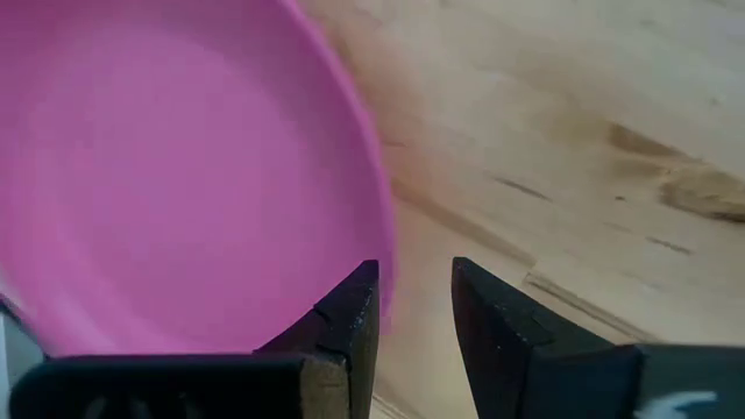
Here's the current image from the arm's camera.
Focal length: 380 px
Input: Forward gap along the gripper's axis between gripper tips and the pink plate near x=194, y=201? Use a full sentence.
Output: In the pointing direction, the distance still to close between the jaws and the pink plate near x=194, y=201 is 2.2 inches.
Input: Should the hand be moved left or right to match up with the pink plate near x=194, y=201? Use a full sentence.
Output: In the photo, the pink plate near x=194, y=201 is found to the left of the gripper.
